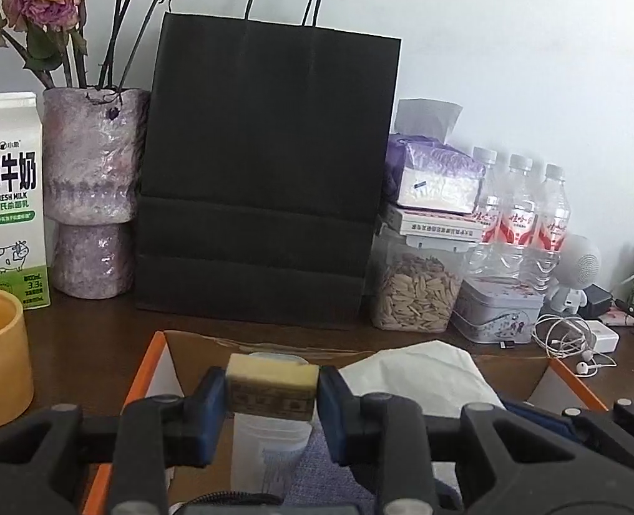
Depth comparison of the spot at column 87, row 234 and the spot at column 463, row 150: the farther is the spot at column 463, row 150.
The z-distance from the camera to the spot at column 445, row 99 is 58.7 cm.
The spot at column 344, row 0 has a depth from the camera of 53.0 cm.
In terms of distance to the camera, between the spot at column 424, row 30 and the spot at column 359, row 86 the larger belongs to the spot at column 424, row 30.
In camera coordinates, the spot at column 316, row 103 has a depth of 46.6 cm.
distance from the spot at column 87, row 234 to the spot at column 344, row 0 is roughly 42.5 cm
